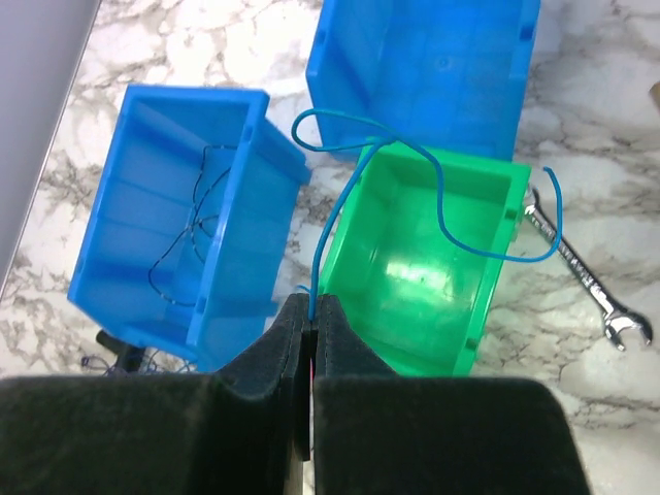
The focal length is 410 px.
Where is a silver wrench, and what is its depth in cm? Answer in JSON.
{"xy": [620, 319], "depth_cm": 29.7}
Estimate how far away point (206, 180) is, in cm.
45.4
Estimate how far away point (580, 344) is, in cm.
30.6
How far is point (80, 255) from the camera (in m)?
0.356
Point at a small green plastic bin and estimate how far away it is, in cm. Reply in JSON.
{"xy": [414, 293], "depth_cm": 35.6}
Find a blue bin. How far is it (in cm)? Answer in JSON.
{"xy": [204, 143], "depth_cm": 45.0}
